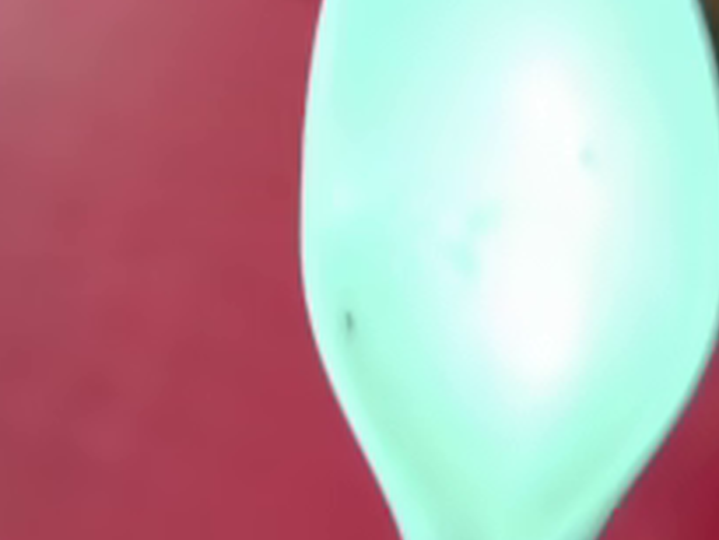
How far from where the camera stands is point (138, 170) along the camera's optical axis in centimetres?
24.4

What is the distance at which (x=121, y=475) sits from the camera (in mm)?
253

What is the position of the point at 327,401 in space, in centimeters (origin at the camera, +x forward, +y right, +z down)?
(24.4, -0.6, 2.8)

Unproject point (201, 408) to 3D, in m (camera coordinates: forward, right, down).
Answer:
(0.249, -0.033, 0.029)

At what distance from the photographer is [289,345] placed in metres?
0.24

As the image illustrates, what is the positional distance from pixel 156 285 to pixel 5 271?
0.107 ft

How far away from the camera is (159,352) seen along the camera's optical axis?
249 millimetres

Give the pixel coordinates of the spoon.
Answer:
[510,278]

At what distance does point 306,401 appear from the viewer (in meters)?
0.24

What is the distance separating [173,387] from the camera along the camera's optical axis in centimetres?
24.9

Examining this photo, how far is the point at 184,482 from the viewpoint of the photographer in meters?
0.25

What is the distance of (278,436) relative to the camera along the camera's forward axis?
0.811ft

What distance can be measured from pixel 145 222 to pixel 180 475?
0.179ft

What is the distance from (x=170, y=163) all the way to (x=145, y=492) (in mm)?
71
